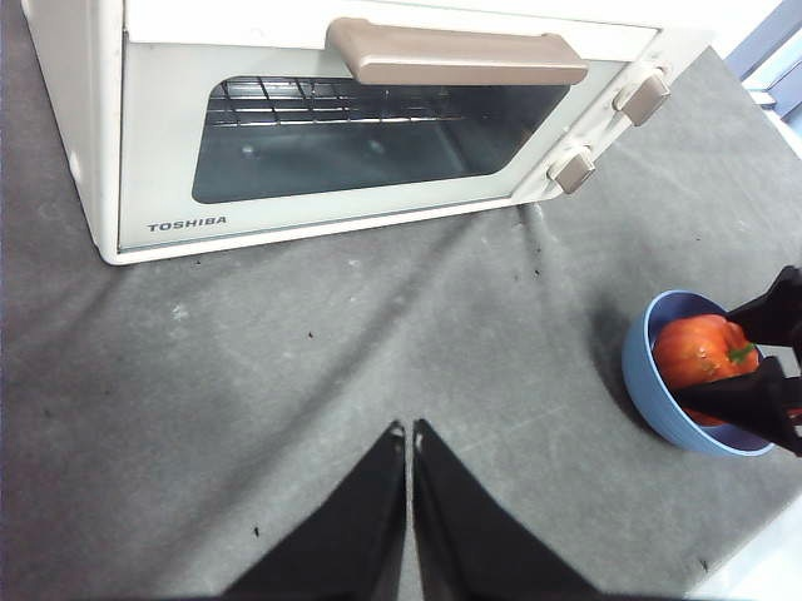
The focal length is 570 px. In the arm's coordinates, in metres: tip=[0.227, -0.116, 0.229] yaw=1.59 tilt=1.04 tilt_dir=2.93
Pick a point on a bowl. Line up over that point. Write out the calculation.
Bowl: pixel (645, 390)
Going straight down, the gripper lands at: (260, 585)
Error right in the picture ≈ 0.255 m
Error up in the picture ≈ 0.138 m
Picture right, in the arm's axes = (cos(yaw), sin(yaw)) = (cos(1.59), sin(1.59)) = (-0.019, 1.000)
Picture up, in the arm's axes = (-sin(yaw), cos(yaw)) = (-1.000, -0.019)
Move = error right · picture right + error up · picture up = 0.255 · (-0.019, 1.000) + 0.138 · (-1.000, -0.019) = (-0.143, 0.252) m
Target = tip + move = (0.227, -0.116) + (-0.143, 0.252) = (0.084, 0.136) m
Distance to move = √((-0.143)² + 0.252²) = 0.290 m
Lined up before moving (within 0.02 m)? 0.290 ≥ 0.02, so no
